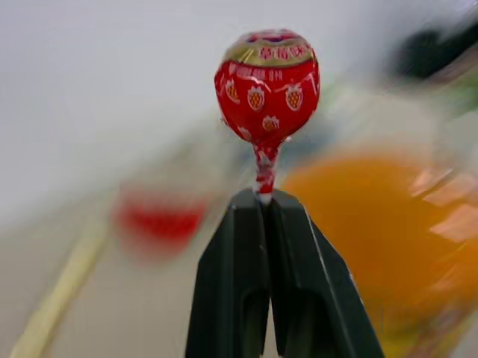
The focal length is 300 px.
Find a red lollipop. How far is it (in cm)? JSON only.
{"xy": [268, 85], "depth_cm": 7.5}
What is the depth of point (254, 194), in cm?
8.8
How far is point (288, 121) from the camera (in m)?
0.079
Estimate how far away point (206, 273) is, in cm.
6.3
